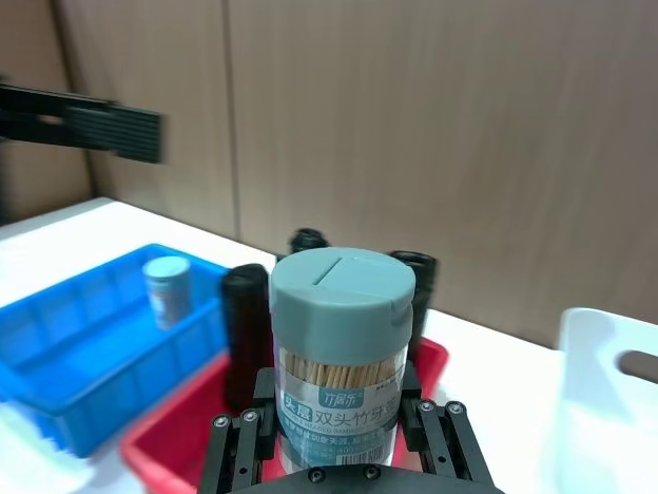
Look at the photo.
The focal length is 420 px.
Which object lies further away from the lens, the spot at pixel column 335, row 88 or the spot at pixel column 284, row 309?
A. the spot at pixel column 335, row 88
B. the spot at pixel column 284, row 309
Answer: A
Which one is more distant from the lens: the spot at pixel column 339, row 296 or the spot at pixel column 613, row 110?
A. the spot at pixel column 613, row 110
B. the spot at pixel column 339, row 296
Answer: A
How far back from the lens is the spot at pixel column 109, row 342?
A. 47 centimetres
B. 22 centimetres
Answer: A
how far away is the spot at pixel column 507, row 82 from the camera in this shot
A. 43 centimetres
B. 65 centimetres
Answer: A
Say whether the spot at pixel column 361, row 376 is located less than 5 centimetres from the camera that shot this.
A. Yes
B. No
Answer: B
